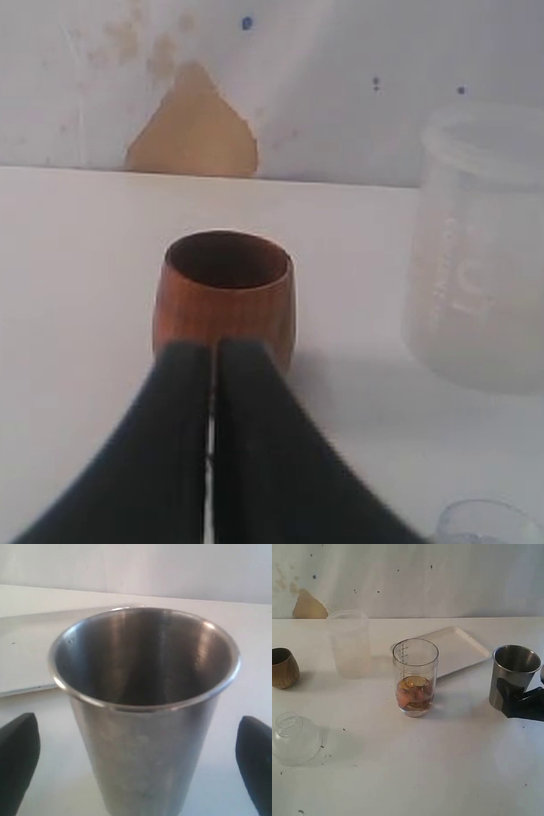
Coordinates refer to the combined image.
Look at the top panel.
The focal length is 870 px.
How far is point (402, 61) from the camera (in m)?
0.727
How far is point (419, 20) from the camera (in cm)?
71.4
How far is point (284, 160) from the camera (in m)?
0.759
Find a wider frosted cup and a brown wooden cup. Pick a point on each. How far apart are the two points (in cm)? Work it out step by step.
Wider frosted cup: at (507, 238), depth ~ 45.2 cm
Brown wooden cup: at (227, 295), depth ~ 41.7 cm
Difference across the image ~ 14.8 cm
Depth difference = 45.2 - 41.7 = 3.5 cm
Straight-line distance = sqrt(difference across the image**2 + depth difference**2) = sqrt(14.8**2 + 3.5**2) = 15.2 cm
